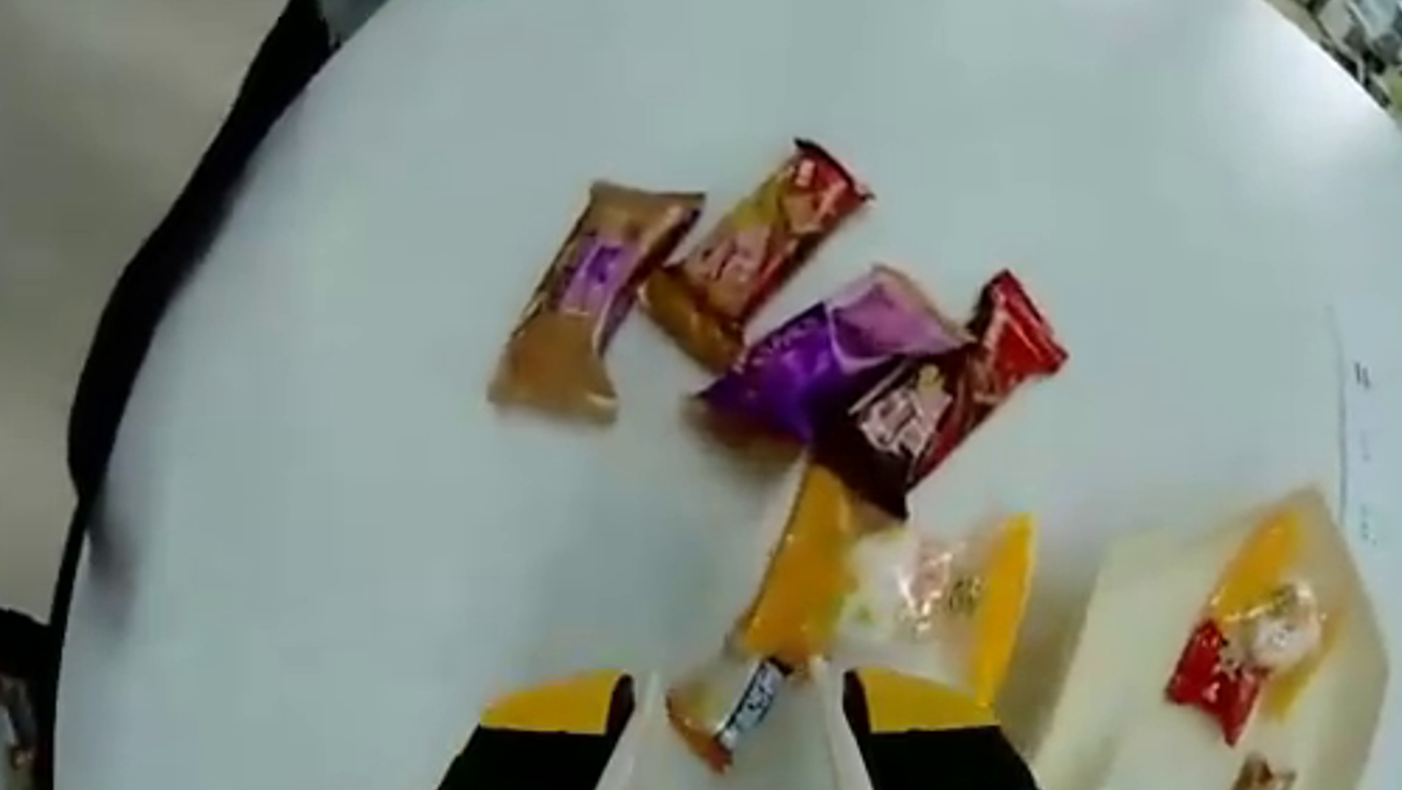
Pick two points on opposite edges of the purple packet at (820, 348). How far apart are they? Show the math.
True size ≈ 2.5 cm
Opposite edges: (798, 313), (846, 389)
Size in pixels = sqrt((846 - 798)^2 + (389 - 313)^2) = 90 px
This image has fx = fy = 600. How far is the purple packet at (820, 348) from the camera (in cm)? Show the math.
Distance from the camera = focal length * true size / size in pixels = 600 * 2.5 / 90 = 16.7 cm
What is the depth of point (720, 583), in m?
0.16
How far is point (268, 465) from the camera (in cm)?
16.5
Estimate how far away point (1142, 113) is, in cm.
23.0
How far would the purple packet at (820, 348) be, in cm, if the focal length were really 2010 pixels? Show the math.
Distance from the camera = focal length * true size / size in pixels = 2010 * 2.5 / 90 = 55.8 cm
